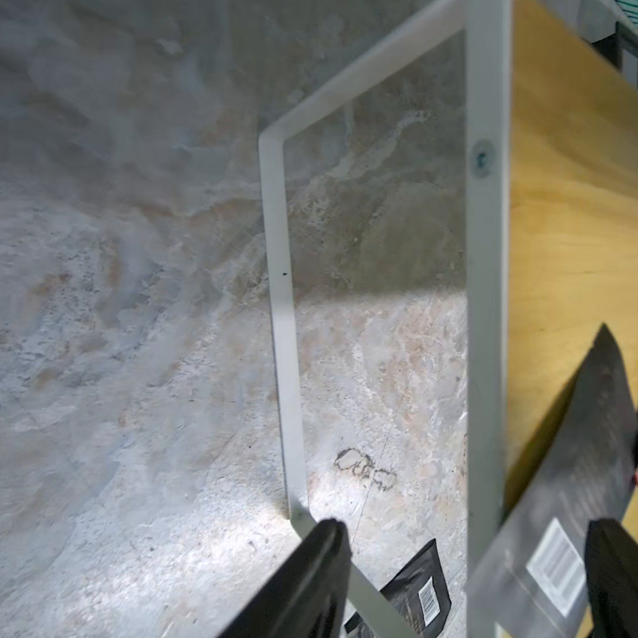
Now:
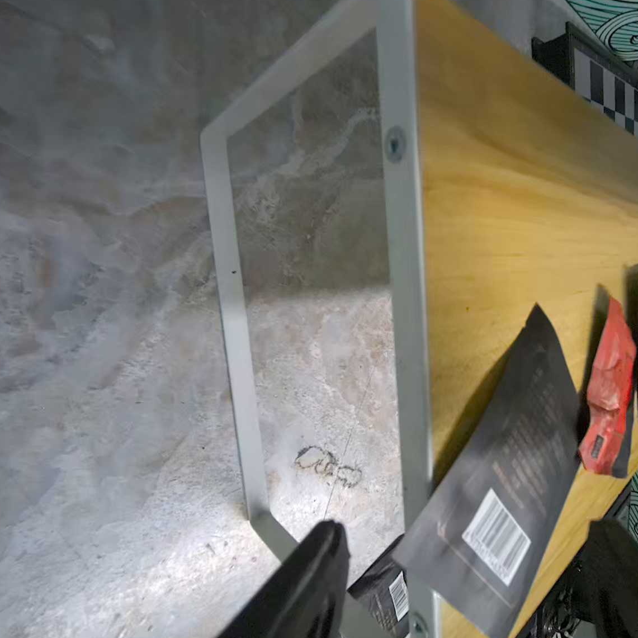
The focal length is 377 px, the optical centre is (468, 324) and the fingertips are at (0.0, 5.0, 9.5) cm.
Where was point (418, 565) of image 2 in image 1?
[484, 595]
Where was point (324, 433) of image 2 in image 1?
[362, 436]
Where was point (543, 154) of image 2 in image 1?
[616, 165]
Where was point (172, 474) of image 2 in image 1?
[220, 471]
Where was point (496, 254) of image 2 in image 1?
[570, 272]
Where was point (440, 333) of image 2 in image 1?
[517, 356]
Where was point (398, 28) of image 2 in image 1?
[493, 35]
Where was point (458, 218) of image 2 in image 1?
[539, 236]
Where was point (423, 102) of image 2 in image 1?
[515, 114]
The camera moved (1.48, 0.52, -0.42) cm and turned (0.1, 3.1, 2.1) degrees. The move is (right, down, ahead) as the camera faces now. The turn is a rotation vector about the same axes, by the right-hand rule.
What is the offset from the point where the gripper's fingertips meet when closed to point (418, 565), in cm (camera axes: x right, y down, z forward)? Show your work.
Same point in image 1: (484, 595)
Lens distortion: small
Corrected for the turn = (484, 595) rotated by (-0.1, -3.1, -2.1) degrees = (474, 595)
Parallax in x = 474 − 418 = 56 px
Pixels from centre = 474 − 468 = 6 px
Depth = (focal length × move right − pixels from centre × move ahead) ÷ parallax = (377 × 1.48 − 6 × (-0.42)) ÷ 56 = (557.96 − (-2.52)) ÷ 56 = 560.48 ÷ 56 = 10.0 cm
Right of the camera ≈ -1.3 cm
Down from the camera ≈ 6.0 cm
Offset = (right, down, depth) − fingertips = (-1.3, 6.0, 10.0) − (0.0, 5.0, 9.5) = (-1.3, 1.0, 0.5) cm
Would closing now pinch that exact spot? maybe
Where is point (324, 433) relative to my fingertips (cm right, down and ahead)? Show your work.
Same point in image 1: (362, 436)
Lens distortion: small
Corrected for the turn = (362, 436) rotated by (-0.1, -3.1, -2.1) degrees = (344, 443)
Parallax in x = 344 − 324 = 20 px
Pixels from centre = 344 − 468 = -124 px
Depth = (focal length × move right − pixels from centre × move ahead) ÷ parallax = (377 × 1.48 − (-124) × (-0.42)) ÷ 20 = (557.96 − 52.08) ÷ 20 = 505.88 ÷ 20 = 25.3 cm
Right of the camera ≈ -9.7 cm
Down from the camera ≈ 6.8 cm
Offset = (right, down, depth) − fingertips = (-9.7, 6.8, 25.3) − (0.0, 5.0, 9.5) = (-9.7, 1.8, 15.8) cm
Would closing now pinch that exact spot? no
